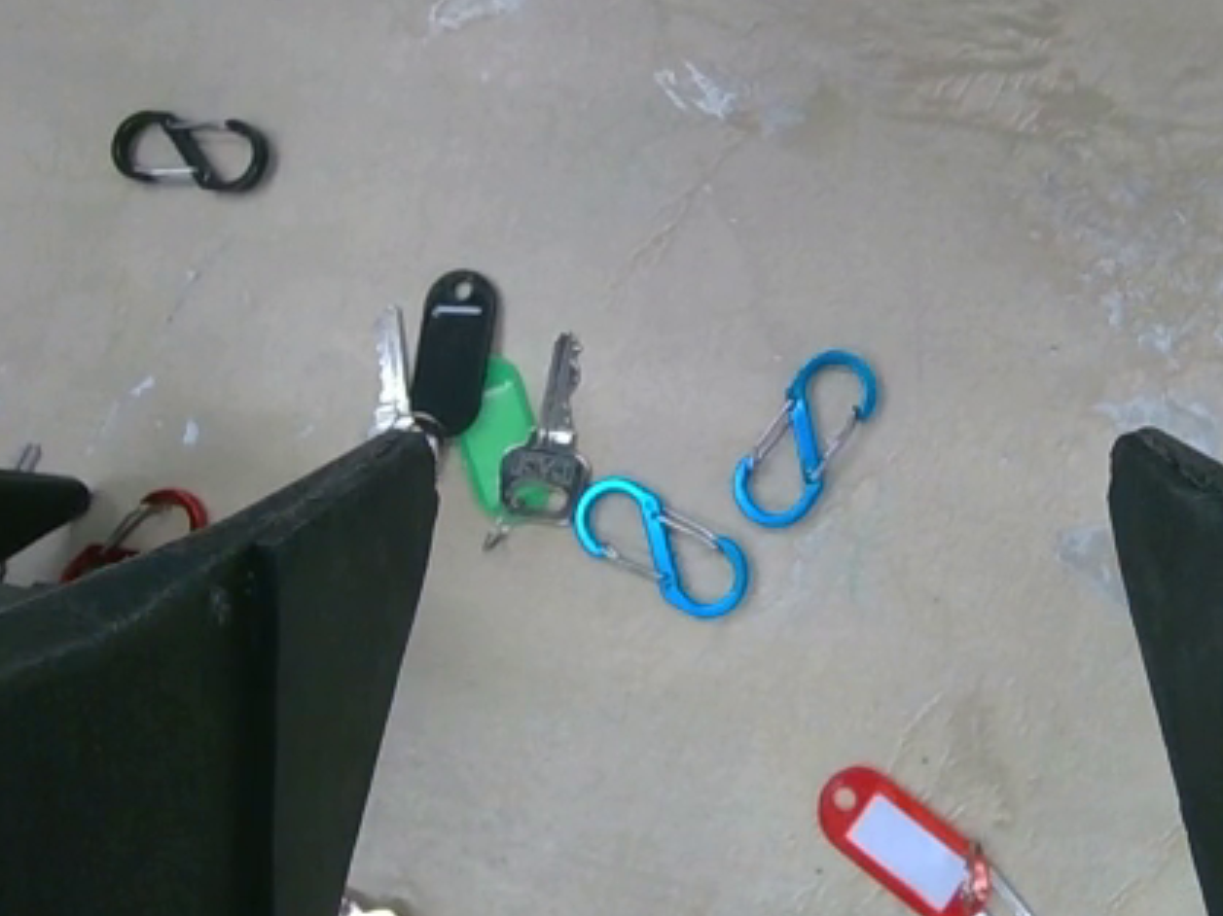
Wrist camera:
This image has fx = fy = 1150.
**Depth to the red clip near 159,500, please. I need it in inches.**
13.2 in.

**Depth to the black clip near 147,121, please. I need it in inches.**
13.8 in.

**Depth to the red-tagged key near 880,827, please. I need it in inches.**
11.7 in.

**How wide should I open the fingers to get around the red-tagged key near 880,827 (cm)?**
2.3 cm.

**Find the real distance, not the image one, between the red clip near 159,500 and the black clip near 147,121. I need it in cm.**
11.7 cm.

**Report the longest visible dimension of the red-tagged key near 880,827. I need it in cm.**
4.9 cm.

